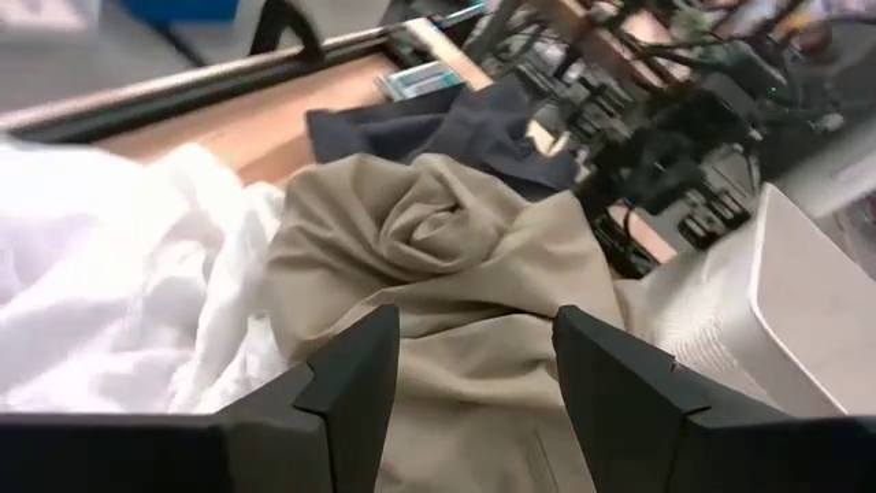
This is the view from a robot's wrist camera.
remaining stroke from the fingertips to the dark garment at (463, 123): 362 millimetres.
